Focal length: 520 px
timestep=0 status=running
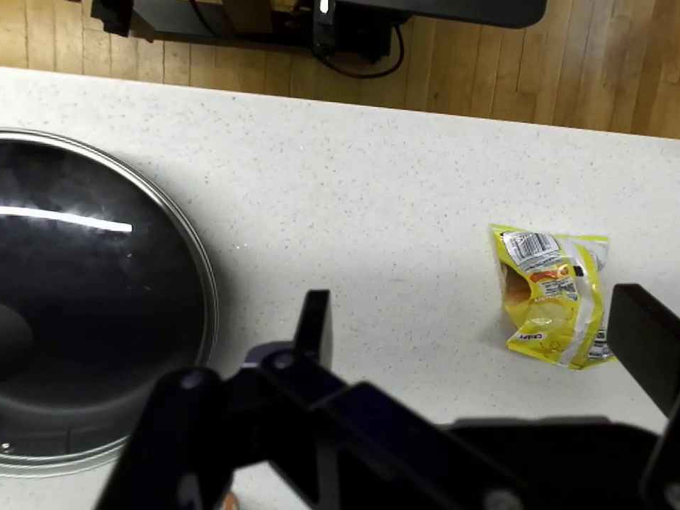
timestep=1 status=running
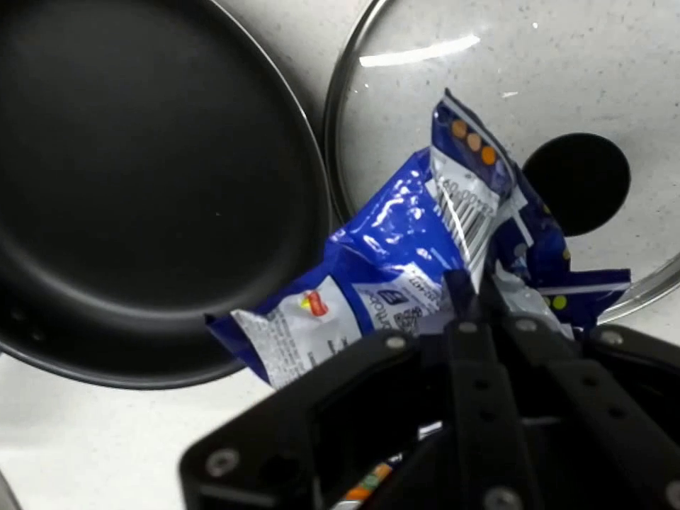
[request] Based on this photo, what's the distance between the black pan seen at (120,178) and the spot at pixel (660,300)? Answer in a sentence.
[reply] It comes to 39.4 centimeters.
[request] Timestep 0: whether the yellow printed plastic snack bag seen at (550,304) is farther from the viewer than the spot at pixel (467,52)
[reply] No
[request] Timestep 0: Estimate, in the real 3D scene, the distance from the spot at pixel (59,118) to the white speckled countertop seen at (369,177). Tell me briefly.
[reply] About 26.5 centimeters.
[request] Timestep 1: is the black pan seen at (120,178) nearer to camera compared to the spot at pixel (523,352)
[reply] No
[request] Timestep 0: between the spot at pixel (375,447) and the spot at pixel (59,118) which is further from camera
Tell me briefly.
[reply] Probably the spot at pixel (59,118).
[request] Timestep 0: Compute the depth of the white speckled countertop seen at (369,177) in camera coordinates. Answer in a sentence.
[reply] The depth is 47.7 centimeters.
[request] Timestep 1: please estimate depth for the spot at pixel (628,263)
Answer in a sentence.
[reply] That's 35.6 centimeters.
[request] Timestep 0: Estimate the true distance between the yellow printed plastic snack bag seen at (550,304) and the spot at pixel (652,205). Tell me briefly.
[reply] About 16.2 centimeters.
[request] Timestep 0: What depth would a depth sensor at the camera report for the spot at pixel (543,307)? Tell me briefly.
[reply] About 47.5 centimeters.
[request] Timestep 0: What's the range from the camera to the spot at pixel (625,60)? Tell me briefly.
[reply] 136.5 centimeters.
